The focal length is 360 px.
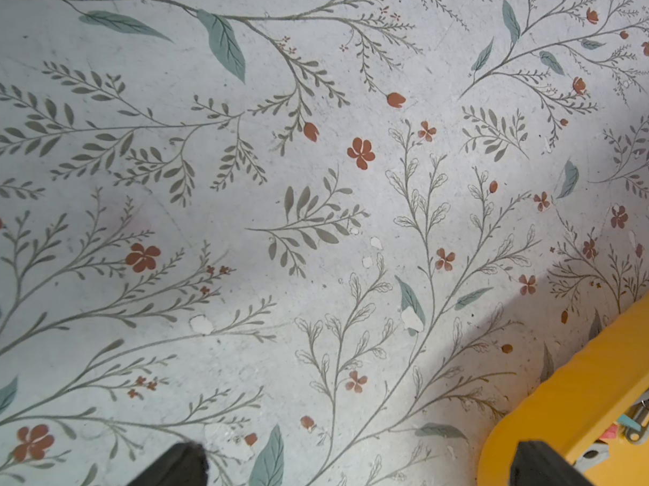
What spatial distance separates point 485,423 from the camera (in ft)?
0.688

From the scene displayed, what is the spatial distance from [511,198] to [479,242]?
0.119 ft

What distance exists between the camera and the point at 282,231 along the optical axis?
0.680 feet

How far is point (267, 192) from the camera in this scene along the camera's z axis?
8.19 inches

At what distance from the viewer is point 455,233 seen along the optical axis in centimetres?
21.7

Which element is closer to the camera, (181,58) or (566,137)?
(181,58)

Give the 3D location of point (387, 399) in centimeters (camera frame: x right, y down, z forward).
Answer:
(3.8, 8.7, 20.5)

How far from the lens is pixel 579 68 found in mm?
234

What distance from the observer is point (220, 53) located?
206mm

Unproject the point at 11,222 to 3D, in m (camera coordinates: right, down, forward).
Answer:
(-0.143, -0.008, 0.191)

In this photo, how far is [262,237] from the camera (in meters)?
0.206

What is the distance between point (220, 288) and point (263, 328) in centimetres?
3.0

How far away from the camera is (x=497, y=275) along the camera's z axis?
218mm

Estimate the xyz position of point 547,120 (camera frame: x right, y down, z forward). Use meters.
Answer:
(0.152, -0.079, 0.229)

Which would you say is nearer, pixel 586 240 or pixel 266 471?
pixel 266 471

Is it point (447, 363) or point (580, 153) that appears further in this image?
point (580, 153)

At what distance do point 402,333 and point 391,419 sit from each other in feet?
0.155

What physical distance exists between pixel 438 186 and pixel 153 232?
16.1cm

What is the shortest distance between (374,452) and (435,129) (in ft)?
0.609

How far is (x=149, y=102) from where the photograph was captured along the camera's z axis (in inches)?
7.98

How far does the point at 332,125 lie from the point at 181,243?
0.102 metres
